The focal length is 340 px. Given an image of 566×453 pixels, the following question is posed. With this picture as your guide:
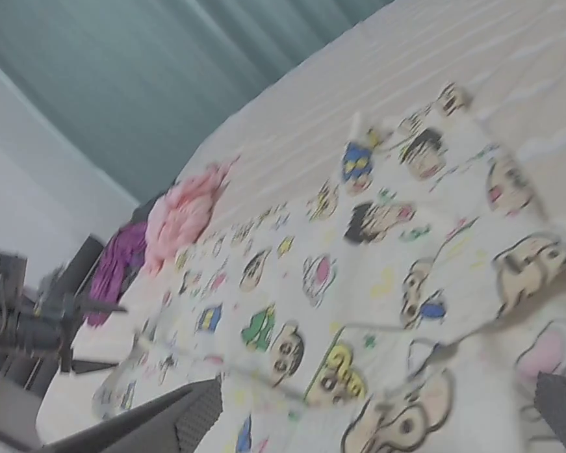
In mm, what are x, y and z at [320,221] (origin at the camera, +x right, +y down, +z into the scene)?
(42, -6, 382)

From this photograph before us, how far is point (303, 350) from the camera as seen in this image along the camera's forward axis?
278mm

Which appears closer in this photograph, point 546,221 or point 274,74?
point 546,221

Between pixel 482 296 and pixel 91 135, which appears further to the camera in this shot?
pixel 91 135

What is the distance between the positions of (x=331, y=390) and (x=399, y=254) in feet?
0.371

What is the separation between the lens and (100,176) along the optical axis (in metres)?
2.073

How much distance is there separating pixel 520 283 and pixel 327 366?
153 millimetres

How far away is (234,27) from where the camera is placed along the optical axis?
4.840ft

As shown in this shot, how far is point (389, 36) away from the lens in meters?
0.726

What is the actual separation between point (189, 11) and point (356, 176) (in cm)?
154.0

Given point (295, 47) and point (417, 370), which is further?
point (295, 47)

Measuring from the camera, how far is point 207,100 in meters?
1.716

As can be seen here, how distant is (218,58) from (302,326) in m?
1.603

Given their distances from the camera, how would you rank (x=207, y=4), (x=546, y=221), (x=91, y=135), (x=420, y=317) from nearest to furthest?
1. (x=546, y=221)
2. (x=420, y=317)
3. (x=207, y=4)
4. (x=91, y=135)

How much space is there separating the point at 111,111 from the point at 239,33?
852mm

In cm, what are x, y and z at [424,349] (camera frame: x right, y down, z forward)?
(8.2, 7.5, 18.3)

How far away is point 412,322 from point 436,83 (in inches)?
13.20

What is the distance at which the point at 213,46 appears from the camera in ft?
5.062

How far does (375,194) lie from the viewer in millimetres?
320

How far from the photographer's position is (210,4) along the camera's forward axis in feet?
4.655

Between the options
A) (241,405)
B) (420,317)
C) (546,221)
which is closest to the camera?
(546,221)

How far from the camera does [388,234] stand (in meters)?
0.269

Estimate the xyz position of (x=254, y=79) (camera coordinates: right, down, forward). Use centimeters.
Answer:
(-16.4, -72.4, 162.3)
